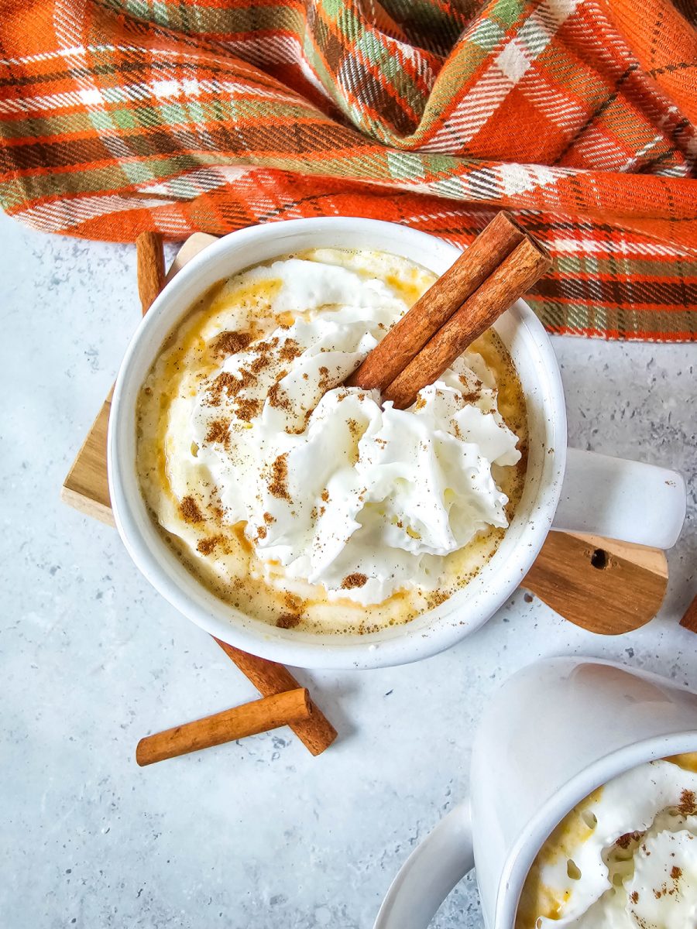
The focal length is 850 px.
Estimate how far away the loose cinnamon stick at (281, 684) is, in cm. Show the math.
Edges: (216, 639), (316, 755)
Actual size ≈ 4.7 cm
Size in pixels = √((316 - 216)² + (755 - 639)²) = 153 px
Distance = focal length · actual size / size in pixels = 850 · 4.7 / 153 = 26.1 cm
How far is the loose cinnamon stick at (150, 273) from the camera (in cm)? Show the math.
Edges: (142, 232), (145, 314)
Actual size ≈ 2.5 cm
Size in pixels = √((145 - 142)² + (314 - 232)²) = 82 px
Distance = focal length · actual size / size in pixels = 850 · 2.5 / 82 = 25.9 cm
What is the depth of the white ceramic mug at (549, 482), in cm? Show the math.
Edges: (106, 478), (681, 478)
Actual size ≈ 13.3 cm
Size in pixels = 681 - 106 = 575 px
Distance = focal length · actual size / size in pixels = 850 · 13.3 / 575 = 19.7 cm
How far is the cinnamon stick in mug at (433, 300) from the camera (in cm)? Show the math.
Edges: (513, 223), (362, 388)
Actual size ≈ 5.0 cm
Size in pixels = √((513 - 362)² + (388 - 223)²) = 224 px
Distance = focal length · actual size / size in pixels = 850 · 5.0 / 224 = 19.0 cm
